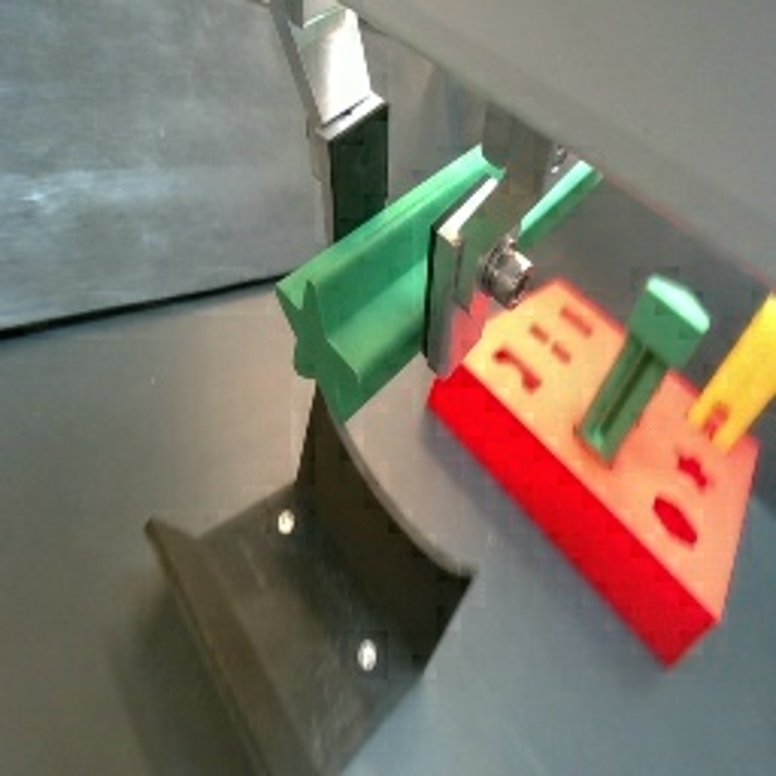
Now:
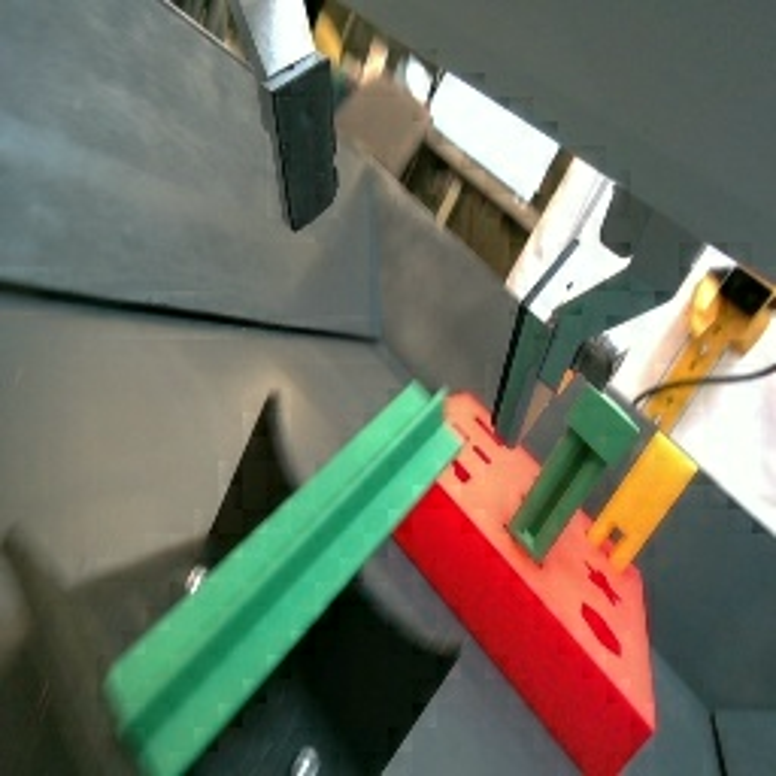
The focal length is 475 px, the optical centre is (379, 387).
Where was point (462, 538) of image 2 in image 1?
[527, 448]
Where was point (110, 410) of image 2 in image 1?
[219, 390]
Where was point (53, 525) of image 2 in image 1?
[185, 494]
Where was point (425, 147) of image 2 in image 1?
out of view
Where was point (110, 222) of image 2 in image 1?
[202, 224]
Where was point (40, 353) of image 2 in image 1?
[166, 355]
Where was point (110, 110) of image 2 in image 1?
[187, 124]
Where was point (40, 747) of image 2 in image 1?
[191, 644]
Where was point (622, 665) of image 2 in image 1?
[695, 557]
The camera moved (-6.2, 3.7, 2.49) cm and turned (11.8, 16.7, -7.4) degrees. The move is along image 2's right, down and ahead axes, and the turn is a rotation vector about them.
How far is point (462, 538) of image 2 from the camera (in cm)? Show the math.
Same point in image 1: (527, 448)
Lens distortion: small, but non-square pixels can throw off triangulation
Estimated depth: about 33.3 cm
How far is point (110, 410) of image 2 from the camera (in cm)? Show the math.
Same point in image 1: (219, 390)
Lens distortion: small
Without the rotation = (219, 390) rotated by (-11.8, -16.7, 7.4) degrees = (31, 464)
Shift in x = 31 - 110 = -79 px
Pixels from centre = 31 - 379 = -348 px
Depth = (focal length * move right - pixels from centre * move ahead) / shift = (475 * (-6.2) - (-348) * 2.49) / (-79) = (-2945 - (-866.52)) / (-79) = -2078.48 / (-79) = 26.3 cm
